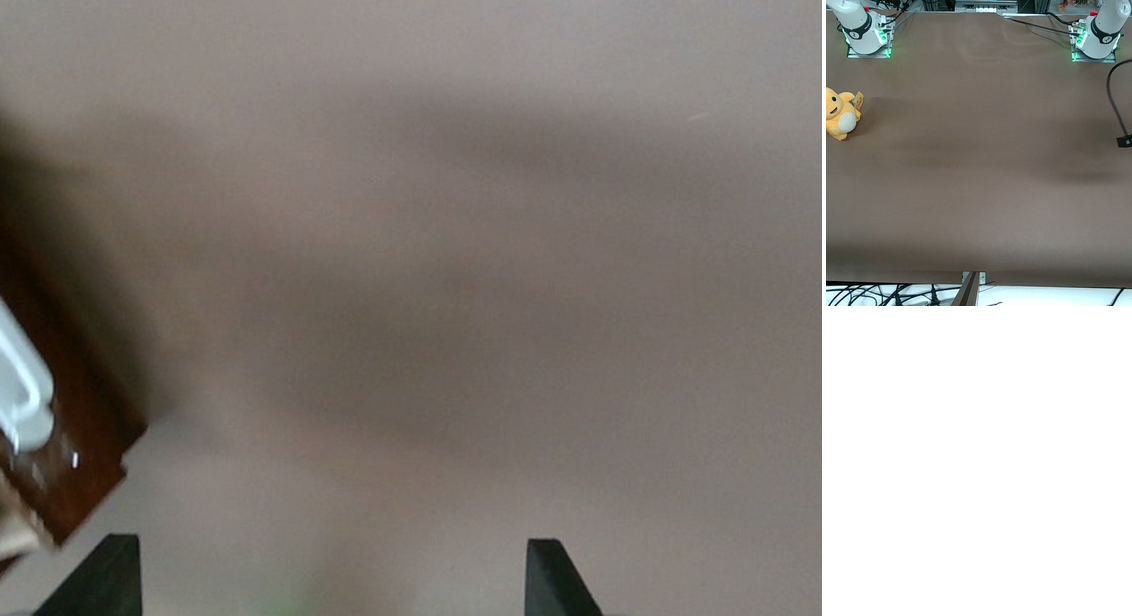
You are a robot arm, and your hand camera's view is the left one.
The photo places the point at x=416, y=14 at a depth of 40.7 centimeters.
The z-distance from the camera to the drawer at x=68, y=398 is 53.2 centimeters.
Looking at the point at x=729, y=551 and the point at x=817, y=292, the camera sits closer to the point at x=817, y=292.
The distance of the point at x=817, y=292 from the drawer at x=68, y=398 is about 56.3 centimeters.
Seen from the camera, the point at x=52, y=80 lies at a depth of 48.1 centimeters.
In camera coordinates, the point at x=704, y=230 has a depth of 43.0 centimeters.
Depth-wise, of the point at x=794, y=406 and the point at x=469, y=556, the nearer is the point at x=794, y=406.
